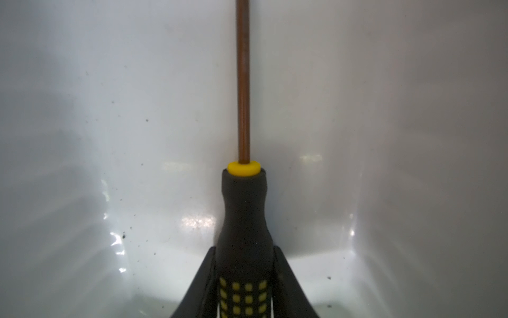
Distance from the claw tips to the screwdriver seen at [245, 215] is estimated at 1.3 inches.
